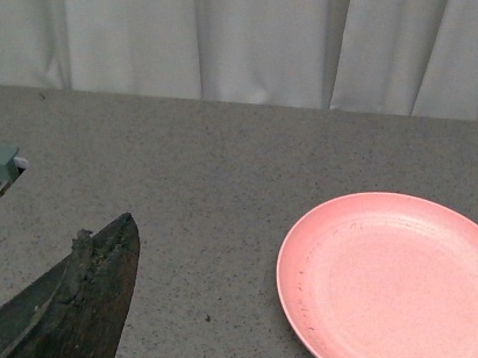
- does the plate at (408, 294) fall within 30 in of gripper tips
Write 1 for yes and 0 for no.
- 1
